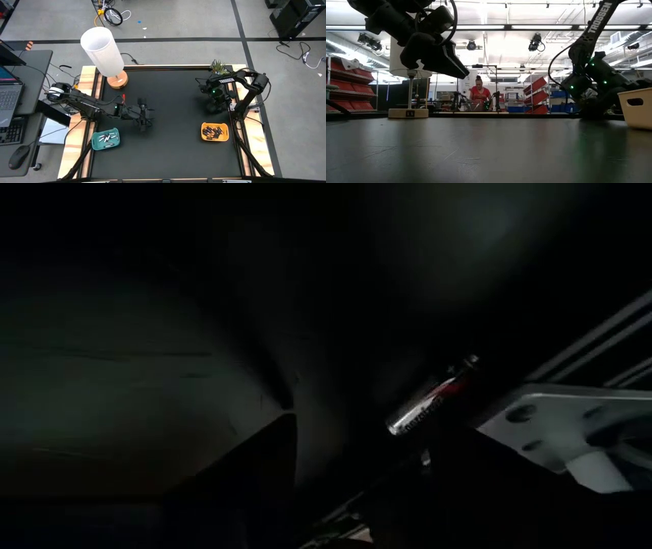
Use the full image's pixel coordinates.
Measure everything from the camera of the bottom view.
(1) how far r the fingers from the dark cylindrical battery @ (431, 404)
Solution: 1.2 in
